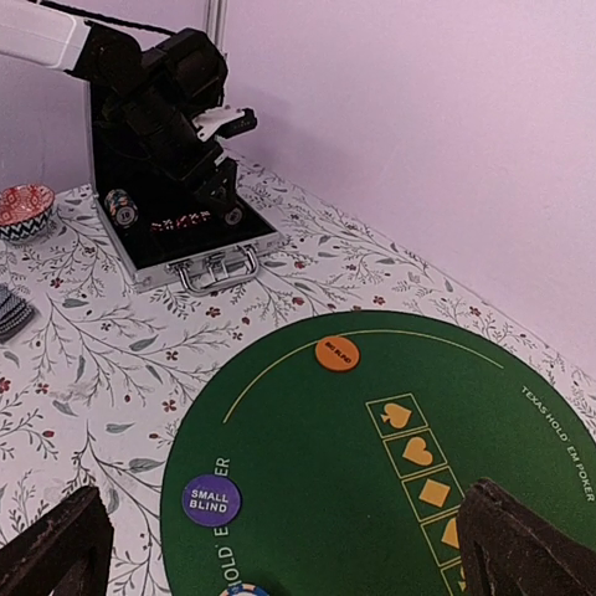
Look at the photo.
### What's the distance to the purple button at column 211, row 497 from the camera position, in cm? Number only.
31.3

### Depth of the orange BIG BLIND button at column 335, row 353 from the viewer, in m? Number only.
0.454

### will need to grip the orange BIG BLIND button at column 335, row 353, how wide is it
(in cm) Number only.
4.8

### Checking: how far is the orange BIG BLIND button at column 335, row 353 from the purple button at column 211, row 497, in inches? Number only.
8.2

